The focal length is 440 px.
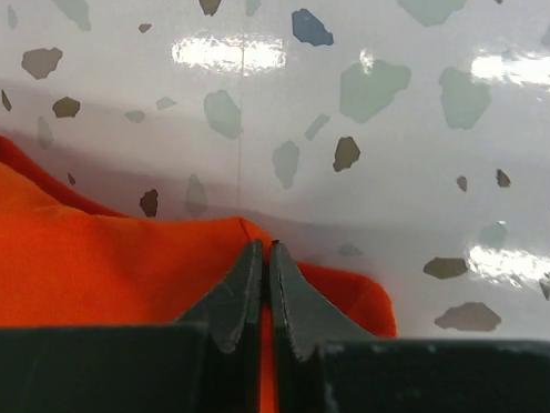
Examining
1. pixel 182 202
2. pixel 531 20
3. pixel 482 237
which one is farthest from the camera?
pixel 182 202

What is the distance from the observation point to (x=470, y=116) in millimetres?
135

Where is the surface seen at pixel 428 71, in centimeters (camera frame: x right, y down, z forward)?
(4.8, -4.2, 13.5)

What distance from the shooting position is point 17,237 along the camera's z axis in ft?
0.431

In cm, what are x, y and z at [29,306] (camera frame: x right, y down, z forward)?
(-7.5, 3.0, 13.1)

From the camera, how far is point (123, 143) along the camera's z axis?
0.174m

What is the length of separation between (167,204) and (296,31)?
0.083 m

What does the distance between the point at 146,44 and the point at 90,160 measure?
0.179ft

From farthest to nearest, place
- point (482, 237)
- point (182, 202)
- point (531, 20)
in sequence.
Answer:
1. point (182, 202)
2. point (482, 237)
3. point (531, 20)

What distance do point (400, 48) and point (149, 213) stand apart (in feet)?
0.375

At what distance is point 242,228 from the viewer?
153mm

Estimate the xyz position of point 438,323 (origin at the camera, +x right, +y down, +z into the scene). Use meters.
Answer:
(0.059, 0.042, 0.158)

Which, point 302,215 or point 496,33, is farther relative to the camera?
point 302,215

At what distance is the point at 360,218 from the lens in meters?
0.155

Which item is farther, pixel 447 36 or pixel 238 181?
pixel 238 181

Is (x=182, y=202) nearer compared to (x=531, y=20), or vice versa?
(x=531, y=20)

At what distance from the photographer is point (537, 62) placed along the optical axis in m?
0.126

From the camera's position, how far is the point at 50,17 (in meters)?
0.167

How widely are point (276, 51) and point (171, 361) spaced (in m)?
0.131

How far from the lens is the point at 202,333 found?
0.038m

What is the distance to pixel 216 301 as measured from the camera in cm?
9.2

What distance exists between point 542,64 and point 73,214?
0.478 feet

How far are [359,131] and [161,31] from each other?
80 mm
